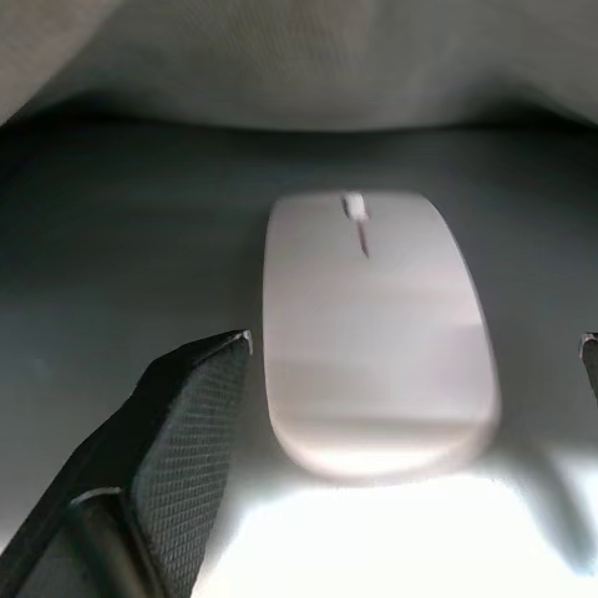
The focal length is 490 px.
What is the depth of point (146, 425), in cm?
6.3
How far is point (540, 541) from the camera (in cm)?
10.0
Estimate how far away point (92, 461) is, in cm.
5.8
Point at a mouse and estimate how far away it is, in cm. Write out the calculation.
Location: (381, 364)
Opposite edges: (263, 342), (485, 324)
Span in the image = √((485 - 263)² + (342 - 324)²) = 223 px
Physical span ≈ 5.4 cm
Distance = focal length × physical span / span in the image = 490 × 5.4 / 223 = 11.9 cm
